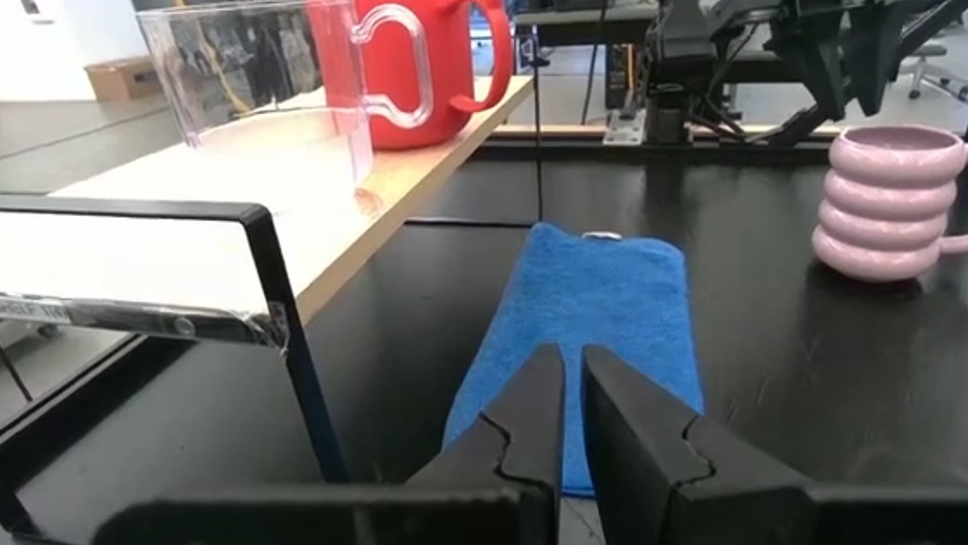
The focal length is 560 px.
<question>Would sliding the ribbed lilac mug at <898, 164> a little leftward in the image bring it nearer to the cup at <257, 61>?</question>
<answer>yes</answer>
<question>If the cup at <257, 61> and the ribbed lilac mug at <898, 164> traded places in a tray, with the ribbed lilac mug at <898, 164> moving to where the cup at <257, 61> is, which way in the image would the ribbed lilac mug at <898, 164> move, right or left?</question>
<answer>left</answer>
